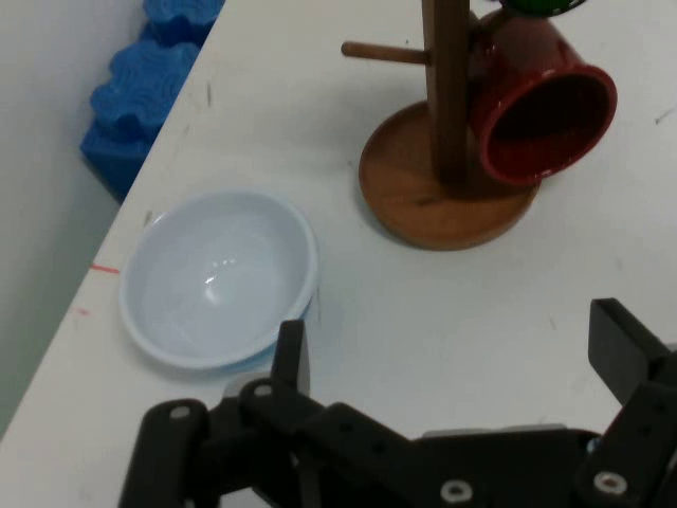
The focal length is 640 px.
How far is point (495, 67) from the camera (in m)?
0.41
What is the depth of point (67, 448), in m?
0.46
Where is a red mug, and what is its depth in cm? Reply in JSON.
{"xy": [542, 105], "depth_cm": 47.8}
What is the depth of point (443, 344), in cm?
45.8
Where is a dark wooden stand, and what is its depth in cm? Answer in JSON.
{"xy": [426, 187], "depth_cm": 51.0}
